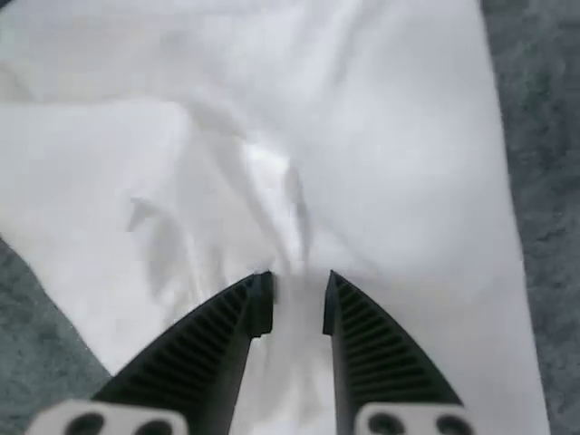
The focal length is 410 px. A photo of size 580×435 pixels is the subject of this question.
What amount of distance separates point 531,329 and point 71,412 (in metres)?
0.14

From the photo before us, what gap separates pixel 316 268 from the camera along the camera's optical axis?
12.8cm

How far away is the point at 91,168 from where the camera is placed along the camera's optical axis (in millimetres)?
117

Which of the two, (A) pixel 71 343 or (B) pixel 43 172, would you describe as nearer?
(B) pixel 43 172

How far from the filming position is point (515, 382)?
0.511ft

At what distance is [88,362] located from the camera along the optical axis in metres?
0.15

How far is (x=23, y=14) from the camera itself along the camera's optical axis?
0.10 m

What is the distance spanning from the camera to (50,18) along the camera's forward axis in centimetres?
10.3

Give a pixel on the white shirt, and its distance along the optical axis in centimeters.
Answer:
(362, 135), 11.6 centimeters

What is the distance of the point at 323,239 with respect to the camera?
12.4 cm

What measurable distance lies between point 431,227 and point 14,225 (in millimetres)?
126

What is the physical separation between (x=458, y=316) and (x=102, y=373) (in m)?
0.13

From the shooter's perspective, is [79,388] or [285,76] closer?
[285,76]

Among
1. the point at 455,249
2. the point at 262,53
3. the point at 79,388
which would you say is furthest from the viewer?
the point at 79,388

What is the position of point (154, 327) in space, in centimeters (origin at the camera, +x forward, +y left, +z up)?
(13.6, 4.8, -3.6)

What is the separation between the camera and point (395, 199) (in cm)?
11.9

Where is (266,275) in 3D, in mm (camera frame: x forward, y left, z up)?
(126, 10, -18)

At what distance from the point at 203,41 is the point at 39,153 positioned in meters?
0.06
